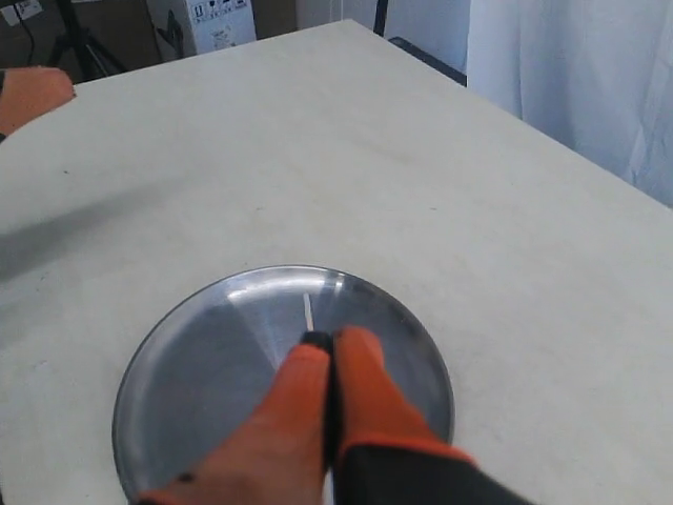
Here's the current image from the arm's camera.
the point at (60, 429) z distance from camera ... 40.5cm.
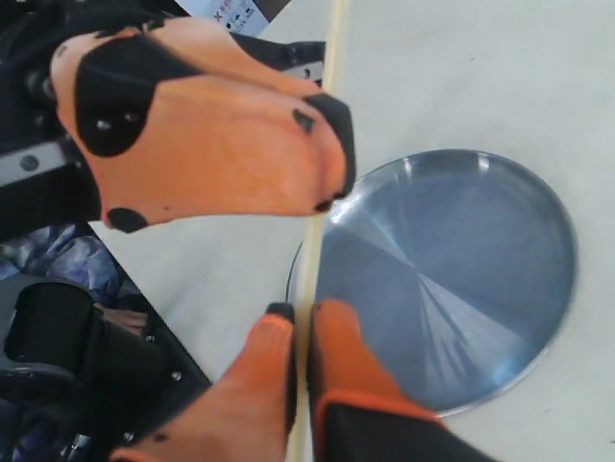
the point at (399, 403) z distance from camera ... 7.4cm.
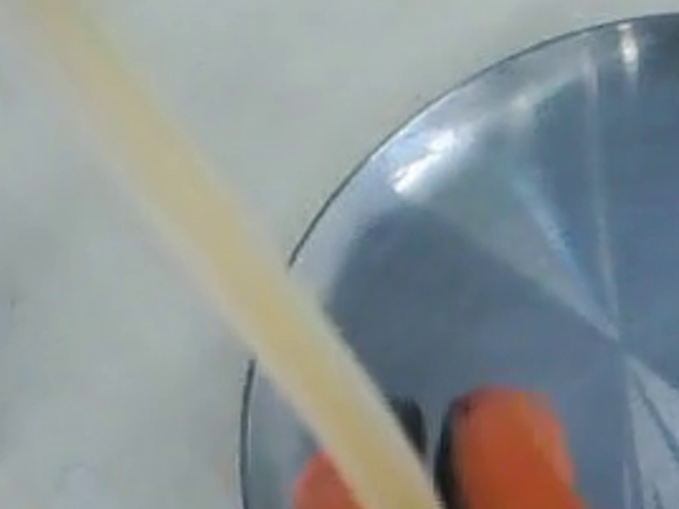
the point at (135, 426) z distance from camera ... 48.9cm.
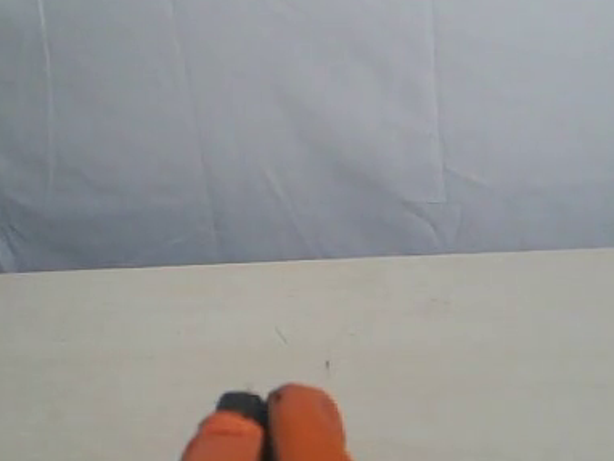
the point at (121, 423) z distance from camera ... 50.7cm.
